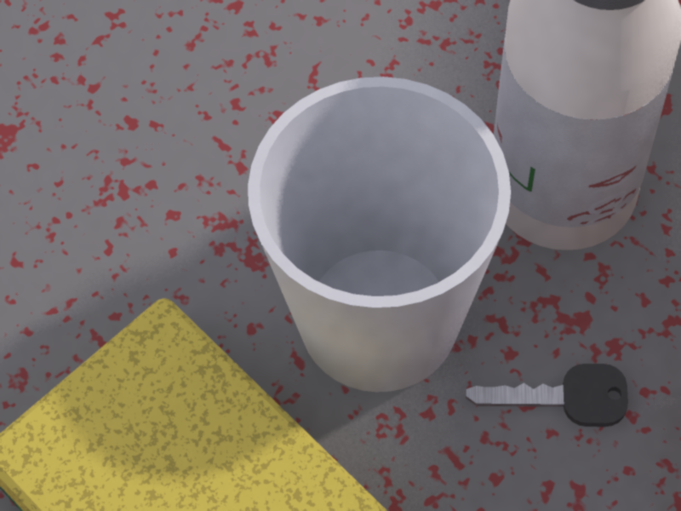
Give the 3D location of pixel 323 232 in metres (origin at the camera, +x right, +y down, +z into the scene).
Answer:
(-0.005, -0.007, 0.511)

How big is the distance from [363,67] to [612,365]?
0.13 metres

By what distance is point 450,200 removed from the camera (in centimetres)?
49.2

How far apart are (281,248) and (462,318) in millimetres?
54

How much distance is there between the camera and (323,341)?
481 millimetres

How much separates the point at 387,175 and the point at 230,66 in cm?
9.0

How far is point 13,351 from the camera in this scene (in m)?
0.52

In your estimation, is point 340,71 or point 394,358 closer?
point 394,358

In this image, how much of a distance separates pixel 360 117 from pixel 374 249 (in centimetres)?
6.4

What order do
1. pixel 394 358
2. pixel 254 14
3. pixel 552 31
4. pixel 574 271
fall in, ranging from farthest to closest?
pixel 254 14 > pixel 574 271 > pixel 394 358 > pixel 552 31

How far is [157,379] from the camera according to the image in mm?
488

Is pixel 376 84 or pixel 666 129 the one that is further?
pixel 666 129

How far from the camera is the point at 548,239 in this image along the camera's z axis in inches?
20.81

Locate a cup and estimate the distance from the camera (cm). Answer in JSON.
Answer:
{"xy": [379, 224], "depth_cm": 51.8}

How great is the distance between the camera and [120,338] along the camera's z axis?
49.4 centimetres

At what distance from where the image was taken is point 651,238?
21.02 inches

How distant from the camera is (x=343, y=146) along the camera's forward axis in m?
0.48

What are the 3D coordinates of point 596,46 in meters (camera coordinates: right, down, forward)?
(0.064, -0.052, 0.444)
